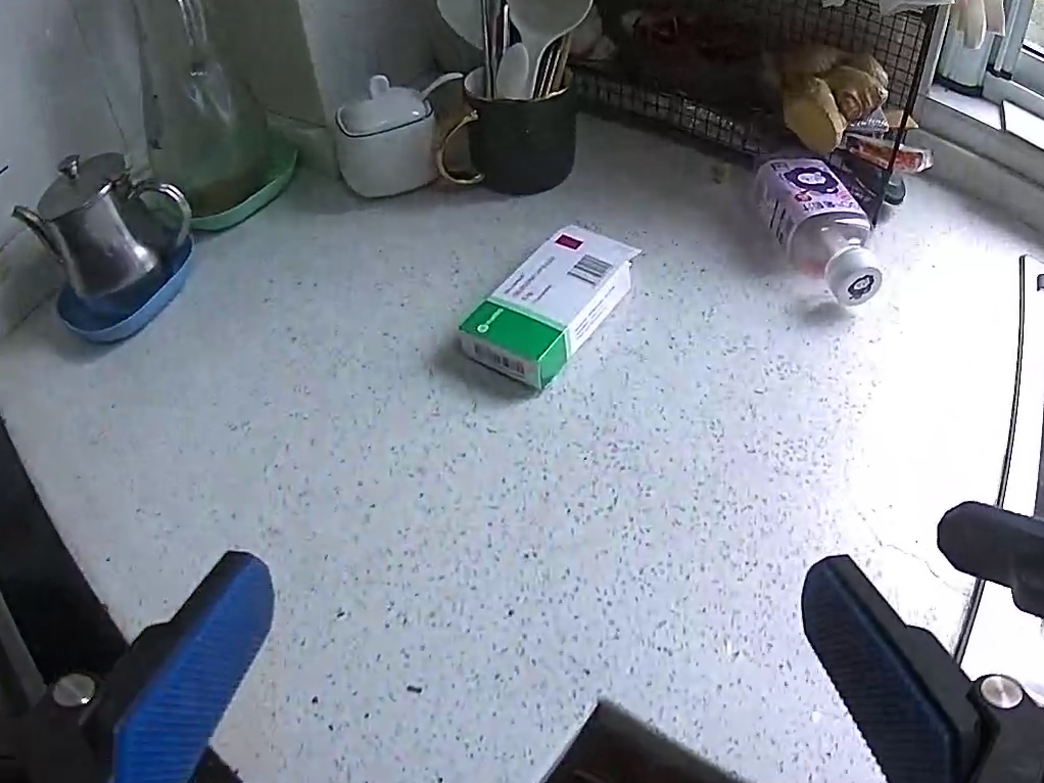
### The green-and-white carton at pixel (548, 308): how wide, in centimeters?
6.4 cm

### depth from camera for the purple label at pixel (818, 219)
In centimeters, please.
38.1 cm

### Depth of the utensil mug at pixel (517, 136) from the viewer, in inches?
17.4 in

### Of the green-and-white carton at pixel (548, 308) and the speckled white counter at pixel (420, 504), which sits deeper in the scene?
the green-and-white carton

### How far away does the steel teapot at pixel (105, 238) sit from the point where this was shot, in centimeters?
37.2 cm

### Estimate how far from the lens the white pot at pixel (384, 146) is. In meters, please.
0.447 m

